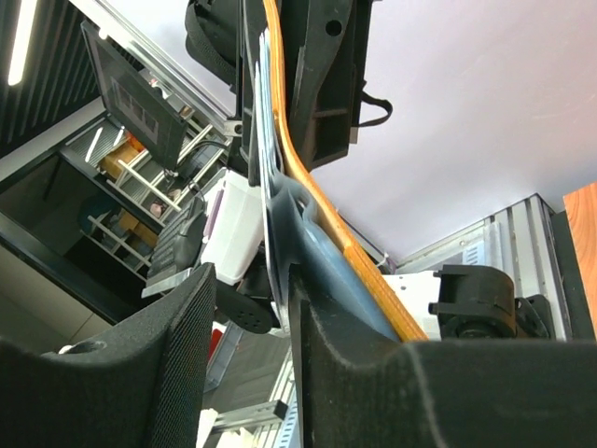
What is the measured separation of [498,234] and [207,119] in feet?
1.740

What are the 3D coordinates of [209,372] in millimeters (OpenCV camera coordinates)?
(-754, 1252, 3329)

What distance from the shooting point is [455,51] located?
56.6 centimetres

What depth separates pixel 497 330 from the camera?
39.0 centimetres

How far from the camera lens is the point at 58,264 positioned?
3.619 meters

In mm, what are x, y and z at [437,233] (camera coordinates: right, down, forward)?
(258, 18, 768)

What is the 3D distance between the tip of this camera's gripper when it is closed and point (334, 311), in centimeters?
5.6

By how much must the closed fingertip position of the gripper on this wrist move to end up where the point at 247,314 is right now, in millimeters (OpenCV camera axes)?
(-47, 94, 353)

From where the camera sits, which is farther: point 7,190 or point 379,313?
point 7,190

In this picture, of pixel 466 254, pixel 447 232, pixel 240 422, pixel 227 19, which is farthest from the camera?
pixel 240 422

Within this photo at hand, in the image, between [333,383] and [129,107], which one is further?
[129,107]

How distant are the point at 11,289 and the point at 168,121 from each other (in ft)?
13.230

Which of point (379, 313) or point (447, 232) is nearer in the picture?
point (379, 313)

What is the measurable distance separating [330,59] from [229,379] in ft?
11.036

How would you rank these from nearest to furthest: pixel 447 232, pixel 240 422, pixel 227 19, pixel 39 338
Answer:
pixel 227 19 < pixel 447 232 < pixel 240 422 < pixel 39 338

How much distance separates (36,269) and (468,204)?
12.943 feet

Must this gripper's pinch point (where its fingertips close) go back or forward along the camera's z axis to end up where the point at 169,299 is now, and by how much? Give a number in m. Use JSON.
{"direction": "back", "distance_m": 0.045}

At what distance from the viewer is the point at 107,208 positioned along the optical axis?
4267mm

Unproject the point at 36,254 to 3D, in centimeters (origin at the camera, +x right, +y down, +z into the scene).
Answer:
(-243.9, 28.3, 354.4)

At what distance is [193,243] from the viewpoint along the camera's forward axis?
1.976 ft

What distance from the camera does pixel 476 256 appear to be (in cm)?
66.5

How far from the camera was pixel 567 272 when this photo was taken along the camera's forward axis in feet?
1.742

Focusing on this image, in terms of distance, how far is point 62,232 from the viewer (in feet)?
12.885

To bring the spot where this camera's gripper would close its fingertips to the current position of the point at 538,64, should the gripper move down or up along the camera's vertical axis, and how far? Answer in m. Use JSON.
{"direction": "up", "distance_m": 0.228}

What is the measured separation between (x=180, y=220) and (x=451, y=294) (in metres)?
0.499

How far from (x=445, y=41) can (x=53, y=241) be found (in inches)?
166.32

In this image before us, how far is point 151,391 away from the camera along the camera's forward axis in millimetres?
73
